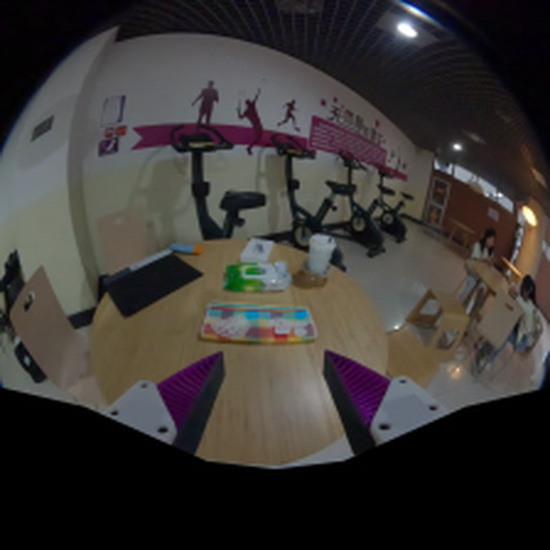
How far away does the spot at pixel (308, 175) sit from the point where this was shot?
Options: 1.315 m | 2.833 m | 0.611 m
2.833 m
From where this photo was taken, how far away is the spot at pixel (261, 413)?
Options: 0.339 m | 0.097 m | 0.182 m
0.339 m
Find the depth of the spot at pixel (406, 185).
Options: 5.387 m | 1.583 m | 2.921 m
5.387 m
How much extra depth does the spot at pixel (376, 180) have over the spot at pixel (222, 347)?
Options: 14.380 m | 3.595 m | 7.190 m
3.595 m
Which is the closer of the two, the spot at pixel (158, 295) or the spot at pixel (293, 342)?
Options: the spot at pixel (293, 342) | the spot at pixel (158, 295)
the spot at pixel (293, 342)
